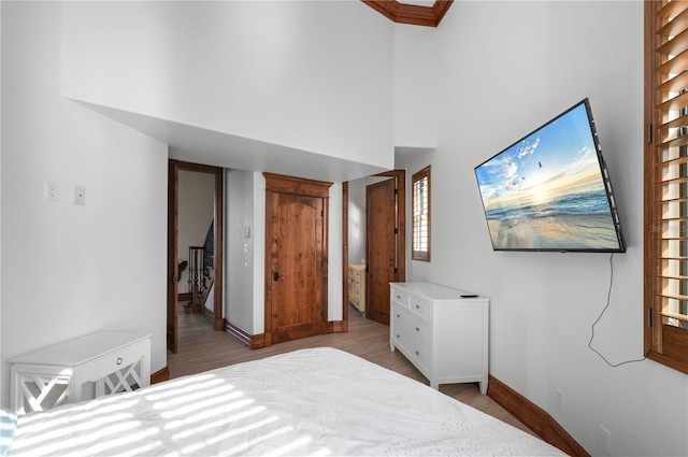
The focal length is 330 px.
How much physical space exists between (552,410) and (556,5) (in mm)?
2565

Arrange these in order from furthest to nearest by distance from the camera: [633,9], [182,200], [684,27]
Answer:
[182,200]
[633,9]
[684,27]

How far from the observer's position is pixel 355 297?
6152 mm

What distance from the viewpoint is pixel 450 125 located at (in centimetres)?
346

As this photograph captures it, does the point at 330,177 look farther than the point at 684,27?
Yes

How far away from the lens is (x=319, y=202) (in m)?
4.64

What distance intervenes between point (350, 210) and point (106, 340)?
5302mm

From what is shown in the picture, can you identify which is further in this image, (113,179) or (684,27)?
(113,179)

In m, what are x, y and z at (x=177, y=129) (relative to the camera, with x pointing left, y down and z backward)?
(1.23, -0.73, -2.41)

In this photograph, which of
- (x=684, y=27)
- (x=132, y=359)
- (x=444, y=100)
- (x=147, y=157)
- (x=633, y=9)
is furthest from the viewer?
(x=444, y=100)

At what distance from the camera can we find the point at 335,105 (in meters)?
3.19

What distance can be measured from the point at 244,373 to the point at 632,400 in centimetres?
179

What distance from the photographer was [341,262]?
4.80 metres

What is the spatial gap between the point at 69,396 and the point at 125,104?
167 cm

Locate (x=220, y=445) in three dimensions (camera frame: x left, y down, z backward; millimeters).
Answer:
(384, 677, -1017)

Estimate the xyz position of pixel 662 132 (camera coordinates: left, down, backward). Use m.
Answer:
(-1.27, -0.38, -1.30)

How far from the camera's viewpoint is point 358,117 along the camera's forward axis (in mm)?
3389

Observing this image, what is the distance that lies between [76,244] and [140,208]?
2.14ft

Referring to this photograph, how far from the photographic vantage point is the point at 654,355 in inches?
52.9

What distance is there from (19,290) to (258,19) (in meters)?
2.45

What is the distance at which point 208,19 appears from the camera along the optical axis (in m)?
2.36

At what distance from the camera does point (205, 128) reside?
93.4 inches
